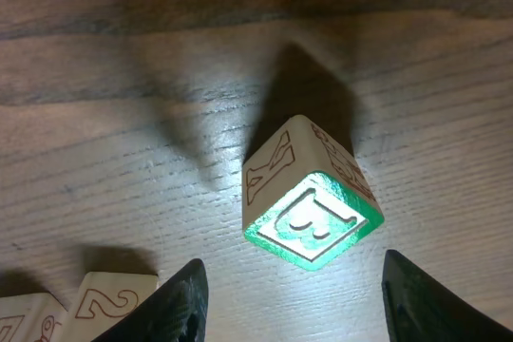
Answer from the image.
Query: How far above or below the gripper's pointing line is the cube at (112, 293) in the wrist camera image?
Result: down by 2.7 cm
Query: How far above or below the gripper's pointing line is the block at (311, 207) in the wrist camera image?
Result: up by 2.7 cm
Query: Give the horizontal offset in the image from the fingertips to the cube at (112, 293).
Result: left by 7.2 cm
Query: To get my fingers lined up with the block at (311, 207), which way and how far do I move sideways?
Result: right by 0.7 cm
